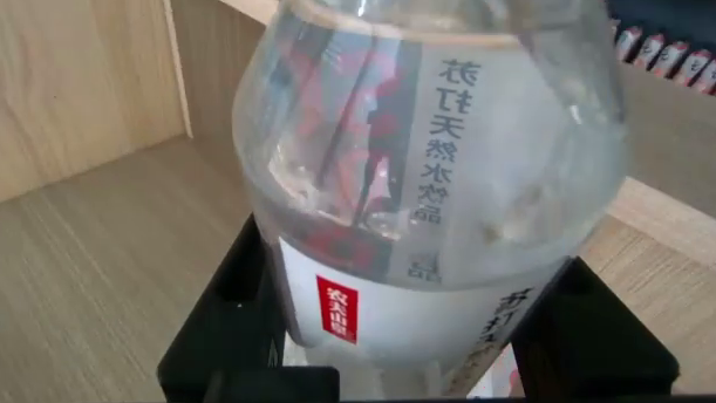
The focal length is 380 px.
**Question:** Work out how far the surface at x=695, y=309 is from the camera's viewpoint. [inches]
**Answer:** Looks like 14.0 in.

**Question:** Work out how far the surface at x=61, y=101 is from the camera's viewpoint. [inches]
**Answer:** Looks like 16.7 in.

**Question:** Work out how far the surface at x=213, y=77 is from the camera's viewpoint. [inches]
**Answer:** Looks like 21.3 in.

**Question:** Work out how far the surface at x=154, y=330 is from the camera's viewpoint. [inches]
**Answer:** Looks like 14.2 in.

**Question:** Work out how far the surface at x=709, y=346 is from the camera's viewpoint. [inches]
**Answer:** Looks like 14.2 in.

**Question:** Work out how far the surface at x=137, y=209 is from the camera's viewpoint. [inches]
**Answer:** Looks like 18.1 in.

